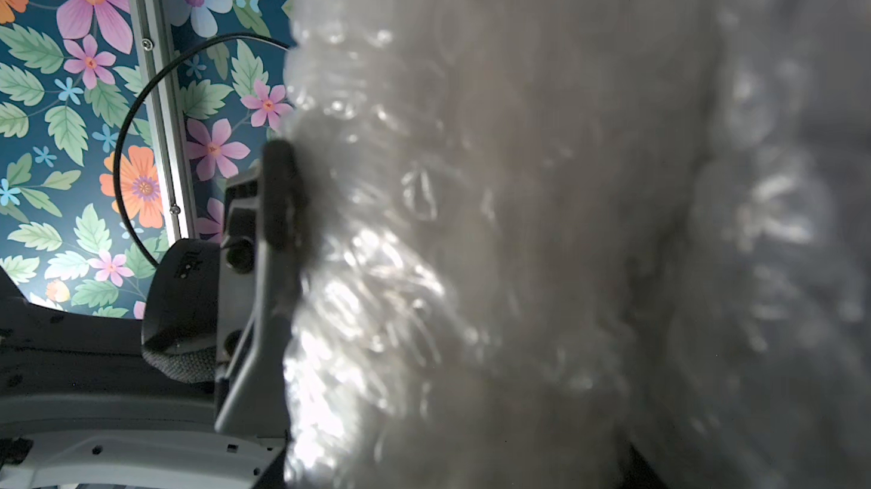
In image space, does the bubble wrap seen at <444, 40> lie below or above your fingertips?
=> Above
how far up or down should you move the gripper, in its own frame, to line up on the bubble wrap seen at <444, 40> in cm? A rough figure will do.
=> 8 cm up
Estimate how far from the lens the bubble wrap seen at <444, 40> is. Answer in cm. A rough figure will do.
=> About 6 cm
